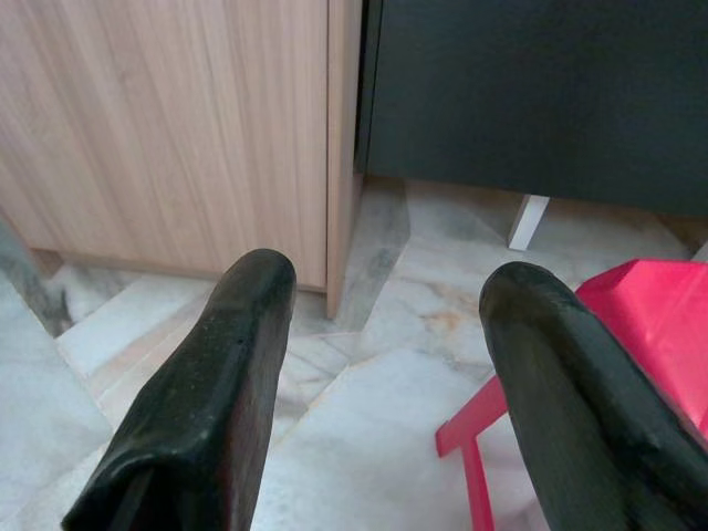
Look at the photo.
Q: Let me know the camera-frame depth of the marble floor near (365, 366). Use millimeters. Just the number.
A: 769
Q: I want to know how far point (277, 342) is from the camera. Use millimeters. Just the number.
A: 92
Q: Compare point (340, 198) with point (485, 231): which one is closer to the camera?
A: point (340, 198)
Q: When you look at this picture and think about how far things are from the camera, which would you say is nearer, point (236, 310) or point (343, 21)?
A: point (236, 310)
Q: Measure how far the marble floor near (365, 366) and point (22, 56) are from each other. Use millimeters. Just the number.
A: 632
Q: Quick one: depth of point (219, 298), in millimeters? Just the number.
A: 80
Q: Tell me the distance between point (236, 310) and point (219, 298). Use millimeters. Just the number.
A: 7
